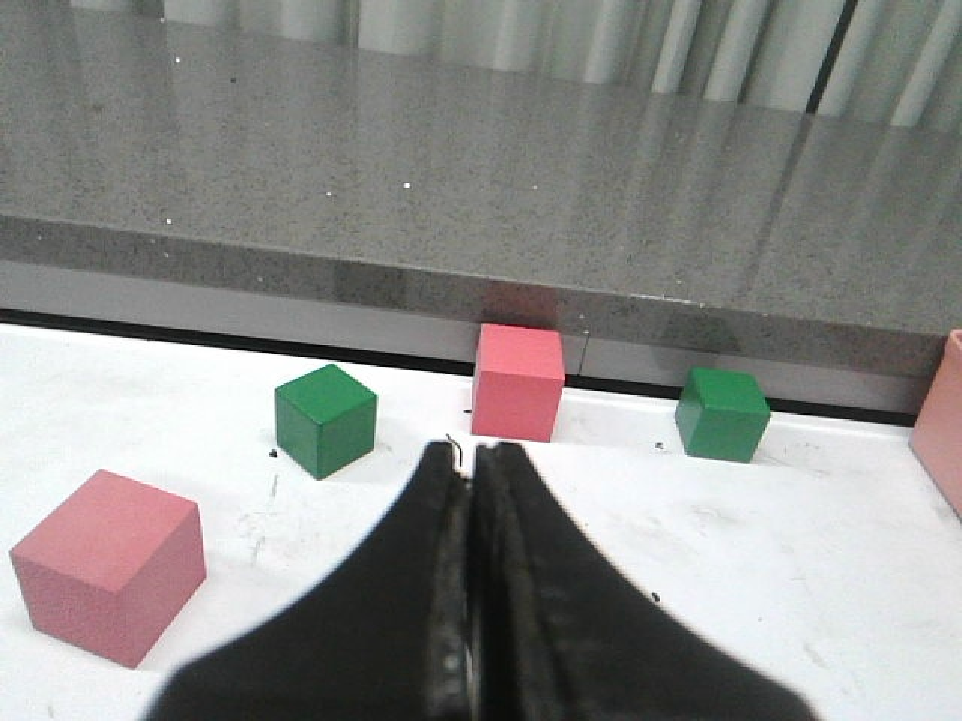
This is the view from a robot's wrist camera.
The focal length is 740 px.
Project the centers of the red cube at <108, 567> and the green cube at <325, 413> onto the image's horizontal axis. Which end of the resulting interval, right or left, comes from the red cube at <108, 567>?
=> left
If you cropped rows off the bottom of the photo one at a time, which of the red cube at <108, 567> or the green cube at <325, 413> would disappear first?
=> the red cube
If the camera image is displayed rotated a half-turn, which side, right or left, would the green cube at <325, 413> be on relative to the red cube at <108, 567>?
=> left
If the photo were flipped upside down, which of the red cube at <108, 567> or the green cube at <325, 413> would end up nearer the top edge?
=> the red cube
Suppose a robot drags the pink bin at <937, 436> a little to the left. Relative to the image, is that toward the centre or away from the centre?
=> toward the centre
